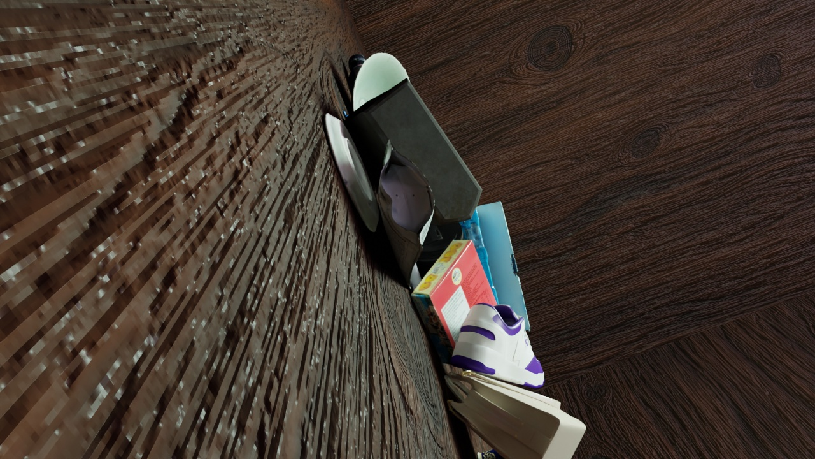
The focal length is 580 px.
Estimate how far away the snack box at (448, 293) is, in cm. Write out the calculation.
Opposite edges: (470, 240), (444, 363)
Physical size ~ 19.8 cm
Apparent size = sqrt((470 - 444)**2 + (363 - 240)**2) = 126 px
Depth = focal length * physical size / apparent size = 580 * 19.8 / 126 = 91.1 cm
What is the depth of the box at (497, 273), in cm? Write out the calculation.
Opposite edges: (496, 202), (527, 330)
Physical size ~ 24.0 cm
Apparent size = sqrt((527 - 496)**2 + (330 - 202)**2) = 132 px
Depth = focal length * physical size / apparent size = 580 * 24.0 / 132 = 105.5 cm
